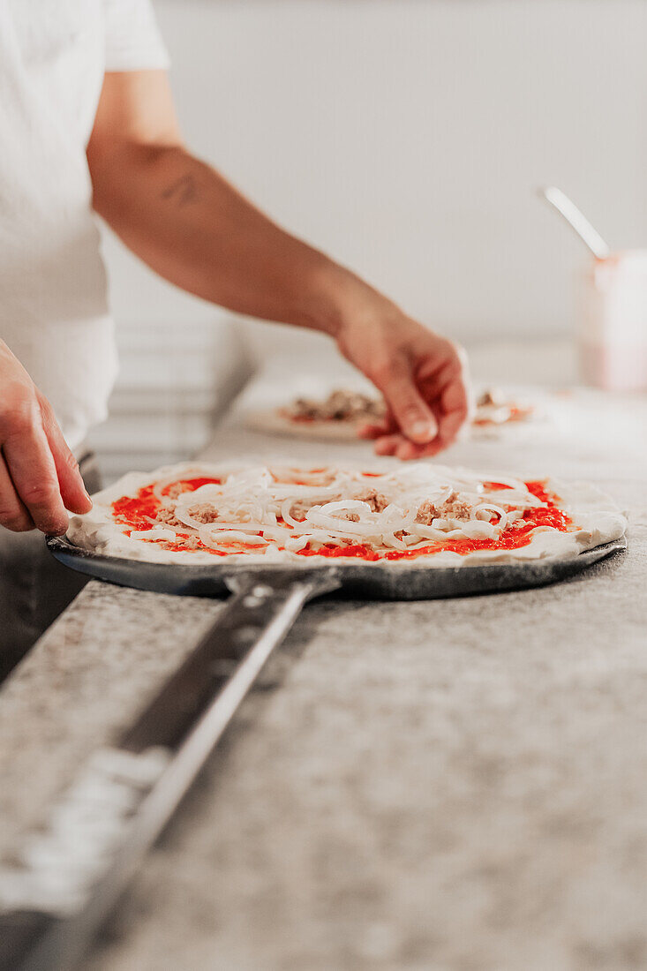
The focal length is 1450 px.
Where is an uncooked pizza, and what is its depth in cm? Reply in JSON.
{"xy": [344, 516], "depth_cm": 82.9}
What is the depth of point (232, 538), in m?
0.808
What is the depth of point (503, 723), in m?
0.640
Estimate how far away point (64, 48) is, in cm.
99.5
